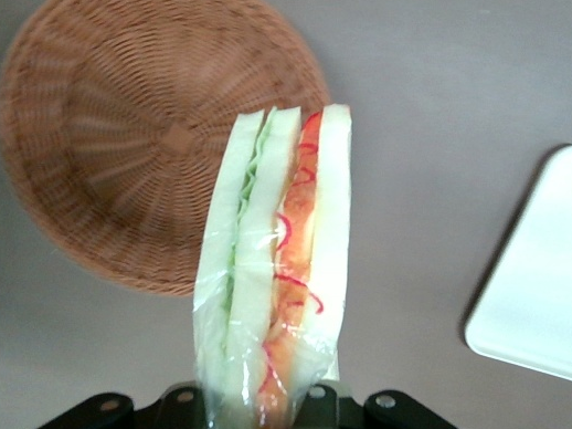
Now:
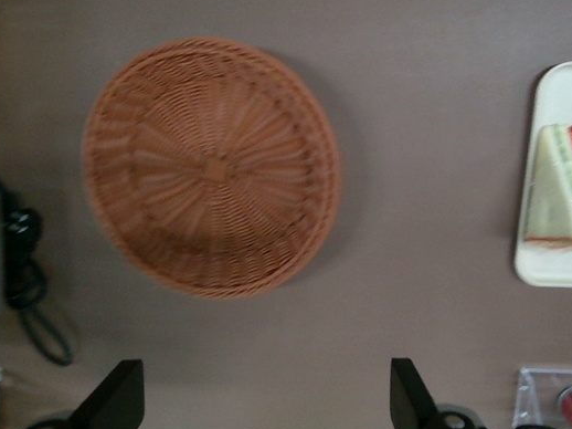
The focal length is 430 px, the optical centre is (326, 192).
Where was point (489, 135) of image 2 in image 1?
[485, 192]
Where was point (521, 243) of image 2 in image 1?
[478, 309]
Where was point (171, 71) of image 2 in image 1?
[161, 1]
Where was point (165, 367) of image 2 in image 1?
[37, 348]
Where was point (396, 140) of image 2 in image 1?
[392, 168]
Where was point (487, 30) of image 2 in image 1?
[521, 85]
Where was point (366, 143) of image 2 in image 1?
[359, 160]
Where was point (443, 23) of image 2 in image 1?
[481, 61]
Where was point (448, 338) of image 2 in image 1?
[375, 385]
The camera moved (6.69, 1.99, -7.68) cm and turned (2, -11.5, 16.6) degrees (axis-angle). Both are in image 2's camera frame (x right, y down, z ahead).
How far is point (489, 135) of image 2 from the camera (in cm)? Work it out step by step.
Match in image 1: (485, 192)
Lens distortion: small
With the camera's turn undone = (485, 192) rotated by (-2, 11.5, -16.6) degrees = (586, 144)
Parallax in x = 586 − 489 = 97 px
Pixels from centre = 586 − 326 = 260 px
Depth = (focal length × move right − pixels from centre × move ahead) / parallax = (430 × 6.69 − 260 × (-7.68)) / 97 = (2876.7 − (-1996.8)) / 97 = 4873.5 / 97 = 50.2 cm
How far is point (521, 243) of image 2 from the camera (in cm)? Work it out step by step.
Match in image 1: (478, 309)
Lens distortion: small
With the camera's turn undone = (478, 309) rotated by (-2, 11.5, -16.6) degrees = (619, 271)
Parallax in x = 619 − 521 = 98 px
Pixels from centre = 619 − 326 = 293 px
Depth = (focal length × move right − pixels from centre × move ahead) / parallax = (430 × 6.69 − 293 × (-7.68)) / 98 = (2876.7 − (-2250.24)) / 98 = 5126.94 / 98 = 52.3 cm
